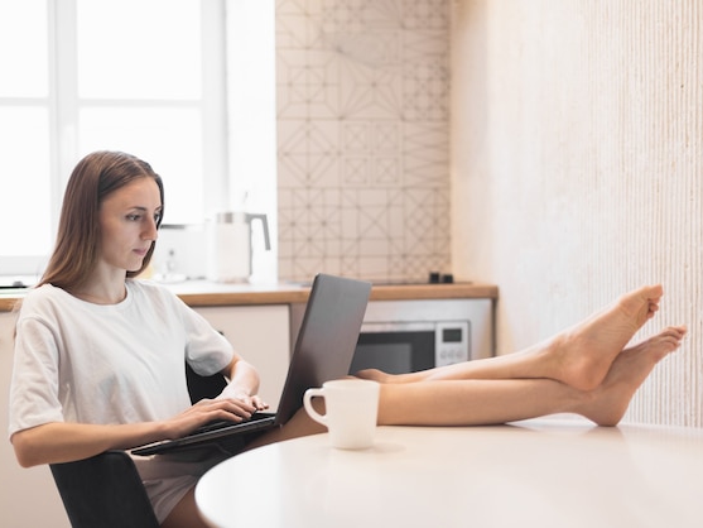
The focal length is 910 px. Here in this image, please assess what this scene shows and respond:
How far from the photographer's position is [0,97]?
3.40 m

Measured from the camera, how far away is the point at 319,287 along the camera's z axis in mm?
1396

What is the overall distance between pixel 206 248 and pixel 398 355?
3.59 feet

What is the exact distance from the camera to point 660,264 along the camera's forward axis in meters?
1.90

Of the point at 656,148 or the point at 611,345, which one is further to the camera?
the point at 656,148

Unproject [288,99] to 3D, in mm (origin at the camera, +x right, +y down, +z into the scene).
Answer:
(-213, -556, 3058)

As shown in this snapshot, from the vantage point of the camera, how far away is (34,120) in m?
3.44

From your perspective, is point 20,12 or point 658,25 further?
point 20,12

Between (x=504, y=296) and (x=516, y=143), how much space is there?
468mm

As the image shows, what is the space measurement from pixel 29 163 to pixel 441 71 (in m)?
1.59

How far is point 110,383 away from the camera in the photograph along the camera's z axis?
5.18 feet

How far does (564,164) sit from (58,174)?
6.56ft

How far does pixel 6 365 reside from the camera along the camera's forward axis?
2479mm

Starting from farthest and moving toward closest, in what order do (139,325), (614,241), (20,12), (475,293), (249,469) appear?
(20,12), (475,293), (614,241), (139,325), (249,469)

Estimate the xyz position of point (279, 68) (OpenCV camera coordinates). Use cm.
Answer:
(-24, -66, 305)

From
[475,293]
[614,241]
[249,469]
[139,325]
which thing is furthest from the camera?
[475,293]

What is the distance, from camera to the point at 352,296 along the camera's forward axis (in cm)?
158

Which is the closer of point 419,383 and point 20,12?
point 419,383

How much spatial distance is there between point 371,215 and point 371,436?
6.47 ft

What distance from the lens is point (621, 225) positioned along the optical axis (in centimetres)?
205

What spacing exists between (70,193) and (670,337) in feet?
3.48

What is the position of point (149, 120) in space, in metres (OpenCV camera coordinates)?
(-0.80, -0.56, 3.56)

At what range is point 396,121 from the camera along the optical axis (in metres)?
3.14
